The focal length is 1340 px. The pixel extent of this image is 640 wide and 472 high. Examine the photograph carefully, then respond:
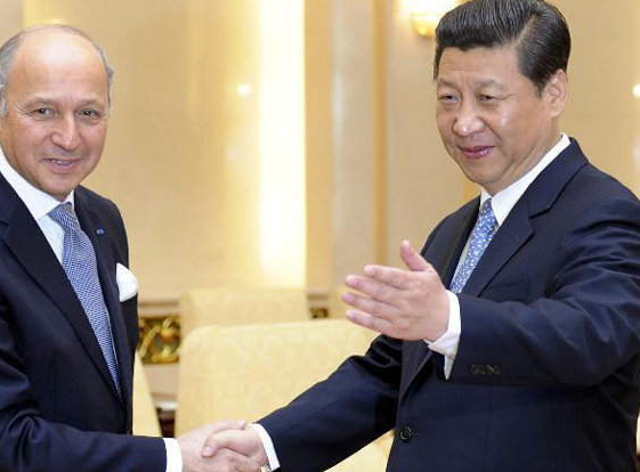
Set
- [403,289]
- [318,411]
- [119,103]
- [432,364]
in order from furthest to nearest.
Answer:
[119,103] → [318,411] → [432,364] → [403,289]

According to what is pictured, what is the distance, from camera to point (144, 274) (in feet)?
25.2

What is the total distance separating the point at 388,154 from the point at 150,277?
5.12ft

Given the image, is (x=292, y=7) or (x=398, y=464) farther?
(x=292, y=7)

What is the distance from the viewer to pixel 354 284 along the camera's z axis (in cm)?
194

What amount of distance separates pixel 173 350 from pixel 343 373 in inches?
183

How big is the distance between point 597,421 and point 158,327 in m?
5.23

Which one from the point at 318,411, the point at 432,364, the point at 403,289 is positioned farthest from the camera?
the point at 318,411

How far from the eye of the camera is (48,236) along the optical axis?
93.0 inches

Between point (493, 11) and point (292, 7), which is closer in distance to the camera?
point (493, 11)

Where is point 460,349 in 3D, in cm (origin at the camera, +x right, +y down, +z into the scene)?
(21, 17, 202)

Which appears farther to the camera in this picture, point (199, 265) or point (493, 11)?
point (199, 265)

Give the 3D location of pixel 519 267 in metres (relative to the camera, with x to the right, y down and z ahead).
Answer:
(0.34, 0.05, 2.27)

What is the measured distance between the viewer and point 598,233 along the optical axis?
2200 millimetres

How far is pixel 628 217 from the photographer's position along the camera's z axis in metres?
2.22

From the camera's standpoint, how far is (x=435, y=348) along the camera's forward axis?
2.04 metres

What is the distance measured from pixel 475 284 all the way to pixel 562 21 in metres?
0.50

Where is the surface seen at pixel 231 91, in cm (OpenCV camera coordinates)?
(-53, -85, 795)

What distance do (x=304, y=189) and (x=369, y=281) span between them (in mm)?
6144

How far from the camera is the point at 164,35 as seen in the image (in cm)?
768

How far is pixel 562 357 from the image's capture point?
79.2 inches

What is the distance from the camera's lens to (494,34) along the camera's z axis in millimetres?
2341

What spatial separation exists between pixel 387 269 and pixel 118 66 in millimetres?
5833
